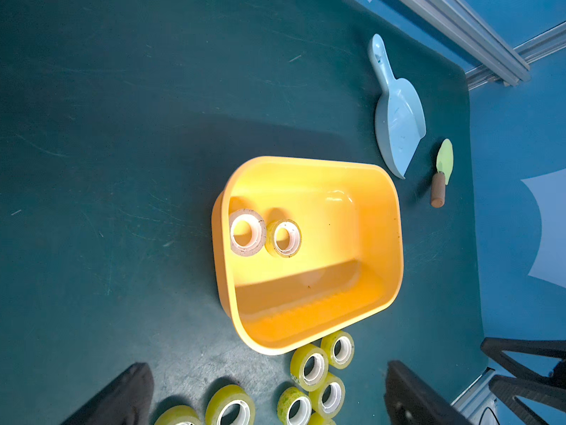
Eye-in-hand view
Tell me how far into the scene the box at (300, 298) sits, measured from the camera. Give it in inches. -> Depth: 11.7 in.
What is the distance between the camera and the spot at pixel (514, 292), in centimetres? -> Roughly 59.3 cm from the viewpoint.
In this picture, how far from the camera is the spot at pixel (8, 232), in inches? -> Estimated at 6.3 in.
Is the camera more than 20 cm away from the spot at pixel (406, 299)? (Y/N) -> Y
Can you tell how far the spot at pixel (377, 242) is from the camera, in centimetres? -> Roughly 34.1 cm from the viewpoint.
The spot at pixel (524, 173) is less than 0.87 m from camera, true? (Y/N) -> Y
